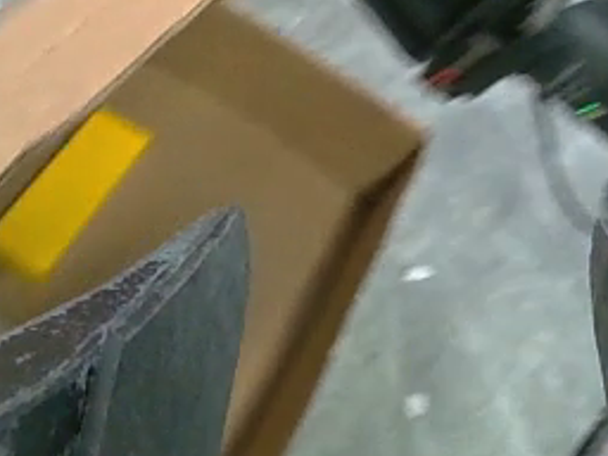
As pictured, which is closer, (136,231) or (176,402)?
(176,402)

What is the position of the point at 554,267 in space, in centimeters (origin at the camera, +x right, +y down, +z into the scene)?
(14.4, 2.3, 52.6)

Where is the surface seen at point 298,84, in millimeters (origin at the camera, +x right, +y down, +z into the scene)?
(-2, -72, 468)

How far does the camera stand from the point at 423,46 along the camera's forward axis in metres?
0.392

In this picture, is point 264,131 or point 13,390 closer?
point 13,390

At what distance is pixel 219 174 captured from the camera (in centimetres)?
47.8

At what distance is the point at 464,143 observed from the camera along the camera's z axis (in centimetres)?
55.0

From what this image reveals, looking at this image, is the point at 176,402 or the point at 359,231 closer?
the point at 176,402

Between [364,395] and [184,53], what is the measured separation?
0.195 metres

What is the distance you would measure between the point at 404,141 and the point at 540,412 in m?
0.154

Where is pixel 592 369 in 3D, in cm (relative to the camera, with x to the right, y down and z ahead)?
(15.6, 7.7, 49.9)

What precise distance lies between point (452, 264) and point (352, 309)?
6.8cm

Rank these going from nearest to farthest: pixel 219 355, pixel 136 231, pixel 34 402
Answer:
pixel 34 402 → pixel 219 355 → pixel 136 231

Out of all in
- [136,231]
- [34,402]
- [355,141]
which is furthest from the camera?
[355,141]

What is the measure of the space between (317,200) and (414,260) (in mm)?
60

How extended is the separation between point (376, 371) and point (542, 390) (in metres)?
0.094

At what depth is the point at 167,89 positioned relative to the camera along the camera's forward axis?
49.3cm

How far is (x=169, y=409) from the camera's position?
0.119 metres

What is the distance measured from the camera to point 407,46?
15.73 inches

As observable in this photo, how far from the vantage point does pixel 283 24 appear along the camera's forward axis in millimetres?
547

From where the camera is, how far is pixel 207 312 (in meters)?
0.135

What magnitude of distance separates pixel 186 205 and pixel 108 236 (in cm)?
4.2

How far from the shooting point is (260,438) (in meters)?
0.400
